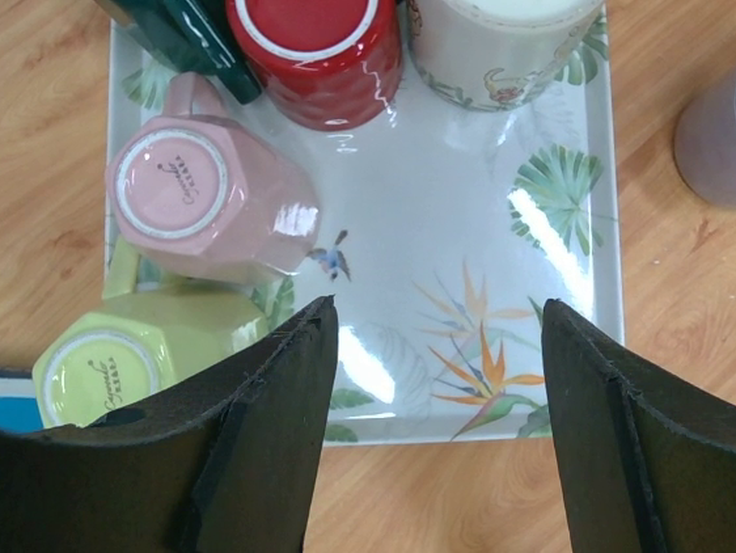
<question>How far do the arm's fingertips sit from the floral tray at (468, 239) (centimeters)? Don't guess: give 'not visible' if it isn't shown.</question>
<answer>21 cm.</answer>
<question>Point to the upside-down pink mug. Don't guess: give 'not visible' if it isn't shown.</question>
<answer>(206, 194)</answer>
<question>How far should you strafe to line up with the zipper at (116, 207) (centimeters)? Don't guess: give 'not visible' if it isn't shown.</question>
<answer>not visible</answer>
